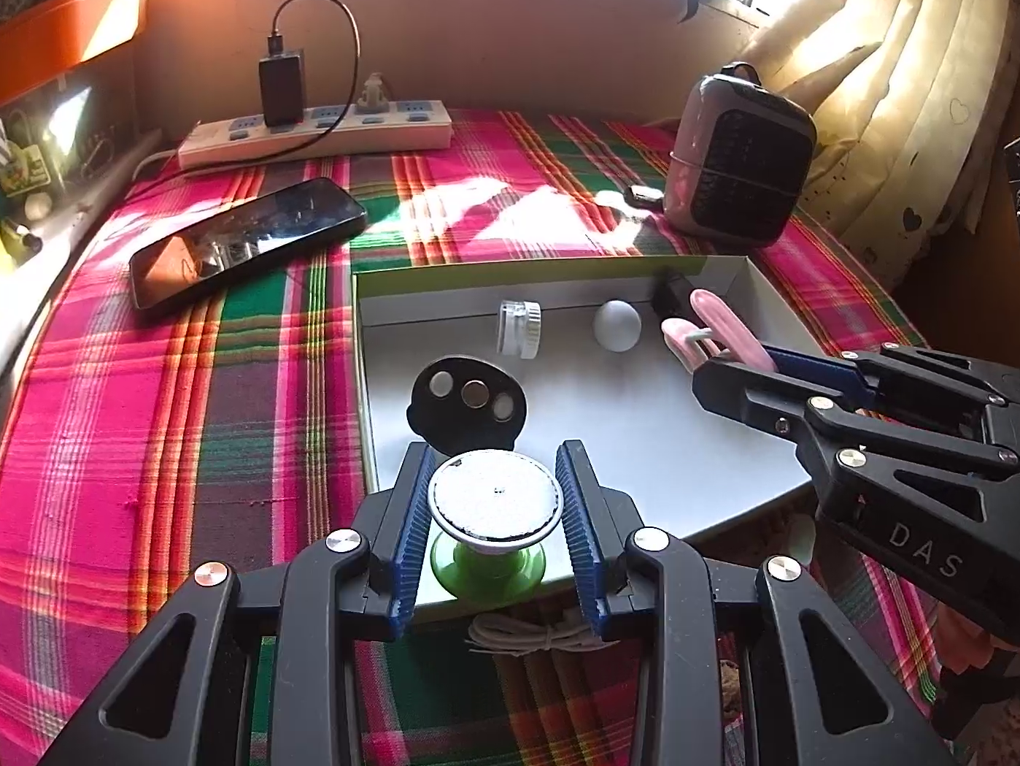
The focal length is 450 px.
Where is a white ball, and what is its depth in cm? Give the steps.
Location: (616, 326)
Edge pixels: (617, 300), (617, 353)
Size in the image = 353 - 300 = 53 px
Actual size: about 2.7 cm
Depth = focal length * actual size / size in the image = 450 * 2.7 / 53 = 22.9 cm
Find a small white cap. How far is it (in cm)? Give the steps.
Location: (520, 329)
Edge pixels: (517, 357), (520, 301)
Size in the image = sqrt((520 - 517)^2 + (357 - 301)^2) = 56 px
Actual size: about 2.6 cm
Depth = focal length * actual size / size in the image = 450 * 2.6 / 56 = 20.9 cm
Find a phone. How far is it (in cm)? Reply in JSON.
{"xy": [246, 242], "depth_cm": 24.5}
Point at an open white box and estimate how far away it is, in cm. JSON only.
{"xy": [640, 435], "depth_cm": 19.9}
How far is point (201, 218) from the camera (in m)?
0.28
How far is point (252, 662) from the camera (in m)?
0.06
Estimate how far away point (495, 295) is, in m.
0.23
